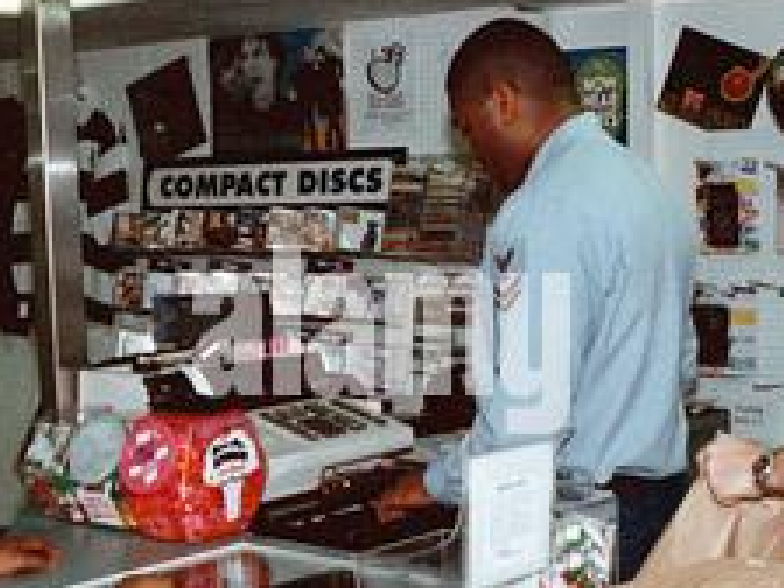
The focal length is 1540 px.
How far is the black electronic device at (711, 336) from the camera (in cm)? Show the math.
Endpoints: (711, 303), (713, 369)
Physical size ≈ 24.7 cm
Apparent size = sqrt((713 - 711)^2 + (369 - 303)^2) = 66 px
Distance = focal length * physical size / apparent size = 1540 * 24.7 / 66 = 576.3 cm
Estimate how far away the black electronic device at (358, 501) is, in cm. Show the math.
Endpoints: (256, 518), (457, 509)
Physical size ≈ 38.6 cm
Apparent size = sqrt((457 - 256)^2 + (518 - 509)^2) = 201 px
Distance = focal length * physical size / apparent size = 1540 * 38.6 / 201 = 295.7 cm
